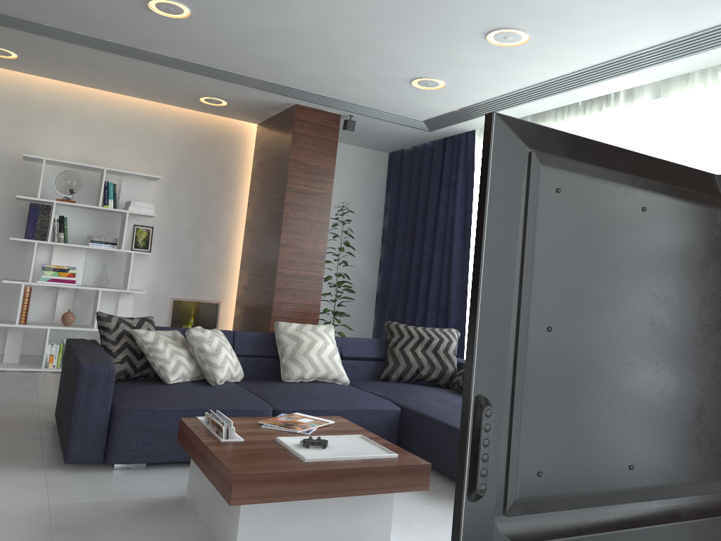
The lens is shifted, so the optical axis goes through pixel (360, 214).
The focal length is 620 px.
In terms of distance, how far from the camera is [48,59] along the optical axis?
5.03 m

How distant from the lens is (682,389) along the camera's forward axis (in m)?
1.09

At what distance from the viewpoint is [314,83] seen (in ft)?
16.2

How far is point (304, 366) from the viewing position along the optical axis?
4.14 metres

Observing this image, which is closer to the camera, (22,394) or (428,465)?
(428,465)

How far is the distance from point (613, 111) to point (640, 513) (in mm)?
3974

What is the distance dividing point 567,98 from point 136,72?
11.3ft

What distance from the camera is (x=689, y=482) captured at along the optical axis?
3.56 ft

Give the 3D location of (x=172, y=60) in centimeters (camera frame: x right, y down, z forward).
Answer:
(-142, -117, 471)

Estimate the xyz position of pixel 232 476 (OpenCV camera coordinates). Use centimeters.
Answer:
(-42, 87, 207)

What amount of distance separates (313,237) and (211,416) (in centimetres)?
301

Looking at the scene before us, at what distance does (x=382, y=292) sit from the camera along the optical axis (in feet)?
22.8

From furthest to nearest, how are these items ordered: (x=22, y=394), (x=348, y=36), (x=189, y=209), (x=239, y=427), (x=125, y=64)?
(x=189, y=209) → (x=125, y=64) → (x=22, y=394) → (x=348, y=36) → (x=239, y=427)

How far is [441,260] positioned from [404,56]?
97.9 inches

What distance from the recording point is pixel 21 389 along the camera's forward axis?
14.9 feet

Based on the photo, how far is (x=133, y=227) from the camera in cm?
597

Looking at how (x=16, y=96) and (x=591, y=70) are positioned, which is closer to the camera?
(x=591, y=70)

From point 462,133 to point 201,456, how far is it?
171 inches

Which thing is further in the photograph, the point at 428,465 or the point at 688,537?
the point at 428,465

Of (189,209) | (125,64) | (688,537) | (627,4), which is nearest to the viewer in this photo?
(688,537)

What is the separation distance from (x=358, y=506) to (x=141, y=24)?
3.25 meters

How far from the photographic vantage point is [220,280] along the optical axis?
6345 mm

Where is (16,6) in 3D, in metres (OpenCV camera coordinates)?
(-2.21, -1.34, 4.00)
